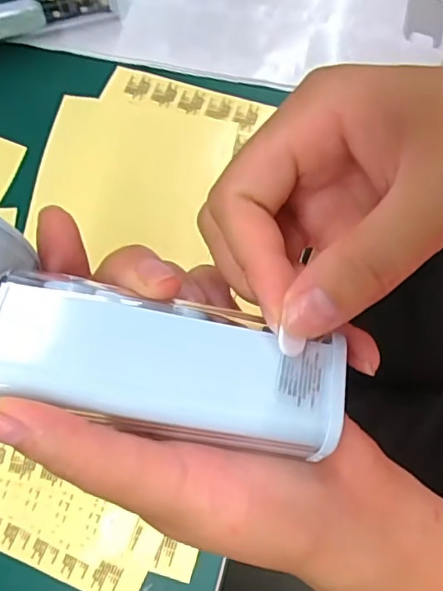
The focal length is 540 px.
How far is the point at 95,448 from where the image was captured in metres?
0.142

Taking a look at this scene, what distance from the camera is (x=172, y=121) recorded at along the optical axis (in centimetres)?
33.2

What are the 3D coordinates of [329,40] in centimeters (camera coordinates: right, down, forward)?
(6.7, -15.1, 33.7)

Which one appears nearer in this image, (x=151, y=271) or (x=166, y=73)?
(x=151, y=271)

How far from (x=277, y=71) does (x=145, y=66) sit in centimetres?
7.9

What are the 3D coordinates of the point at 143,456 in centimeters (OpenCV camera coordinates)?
(-2.1, 4.4, 14.7)

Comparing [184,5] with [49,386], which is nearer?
[49,386]

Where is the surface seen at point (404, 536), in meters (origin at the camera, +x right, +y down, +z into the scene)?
(0.061, 0.080, 0.170)

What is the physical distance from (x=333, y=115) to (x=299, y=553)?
0.126m

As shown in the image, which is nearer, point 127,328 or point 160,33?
point 127,328

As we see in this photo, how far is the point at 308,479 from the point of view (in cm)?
15.9

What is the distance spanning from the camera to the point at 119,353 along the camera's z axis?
156 millimetres

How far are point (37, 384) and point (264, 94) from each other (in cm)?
24.5

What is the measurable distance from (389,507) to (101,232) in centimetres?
22.7

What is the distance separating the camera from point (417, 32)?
334 millimetres

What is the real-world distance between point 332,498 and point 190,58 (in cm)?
27.7

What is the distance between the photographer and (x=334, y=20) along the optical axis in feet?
1.114

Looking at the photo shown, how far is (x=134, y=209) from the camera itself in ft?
1.078

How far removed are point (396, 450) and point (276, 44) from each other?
29.7 centimetres

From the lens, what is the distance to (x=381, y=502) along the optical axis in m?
0.169

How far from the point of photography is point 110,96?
0.336 m
